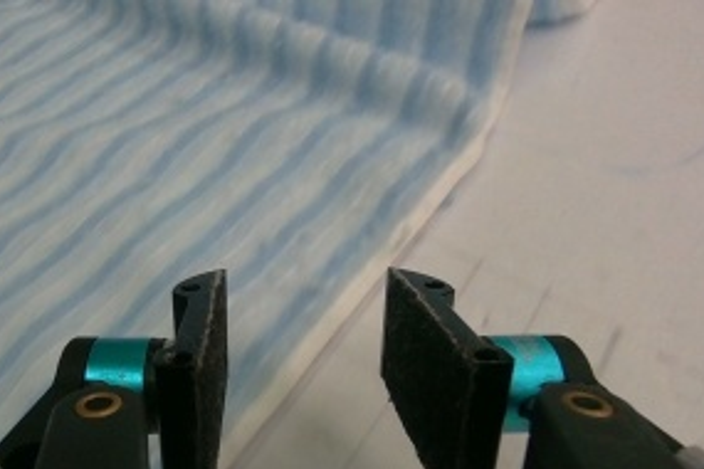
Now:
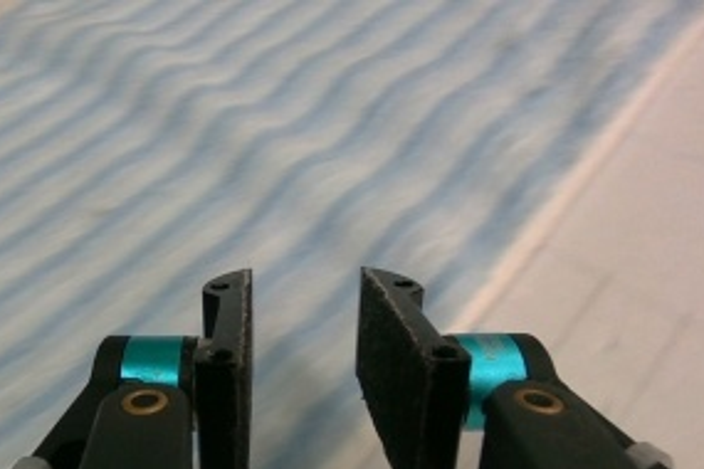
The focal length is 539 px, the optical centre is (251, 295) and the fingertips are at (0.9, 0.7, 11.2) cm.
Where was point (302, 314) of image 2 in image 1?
[268, 316]
